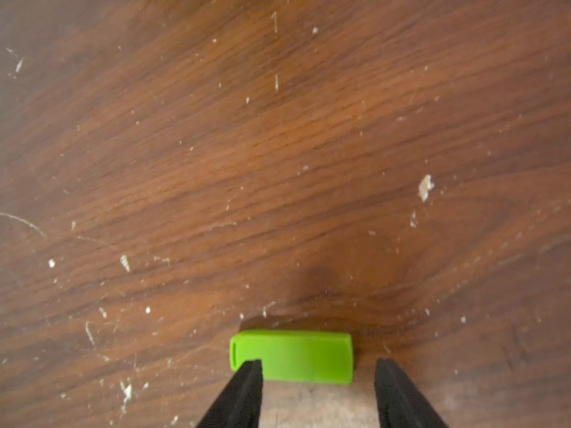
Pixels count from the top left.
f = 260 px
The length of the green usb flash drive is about 59mm.
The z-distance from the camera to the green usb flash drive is 116mm.
